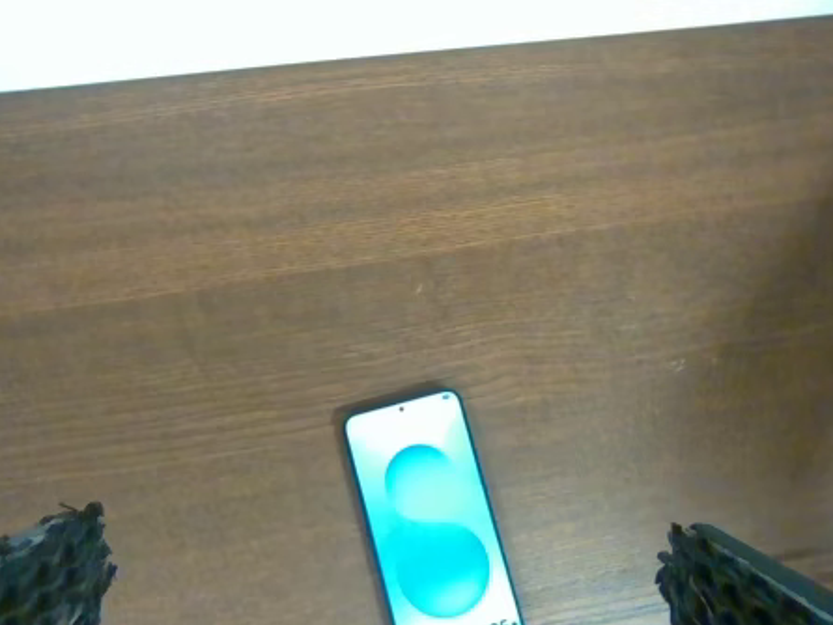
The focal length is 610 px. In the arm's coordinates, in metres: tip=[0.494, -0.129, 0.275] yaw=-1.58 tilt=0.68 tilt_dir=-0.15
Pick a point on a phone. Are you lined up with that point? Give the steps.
Phone: at (419, 476)
Where the gripper would land if lowered vertically: (343, 489)
Gap right in the image: about 0.045 m
Gap up in the image: about 0.008 m
Image right, in the arm's axes = (cos(yaw), sin(yaw)) = (cos(-1.58), sin(-1.58)) = (-0.009, -1.000)
Image up, in the arm's axes = (-sin(yaw), cos(yaw)) = (1.000, -0.009)
Move = gap right * image right + gap up * image up = 0.045 * (-0.009, -1.000) + 0.008 * (1.000, -0.009) = (0.008, -0.045) m
Goal = tip + move = (0.494, -0.129) + (0.008, -0.045) = (0.502, -0.174) m
Distance to move = sqrt(0.008^2 + (-0.045)^2) = 0.046 m
Lined up (within 0.02 m)? 0.046 >= 0.02, so no
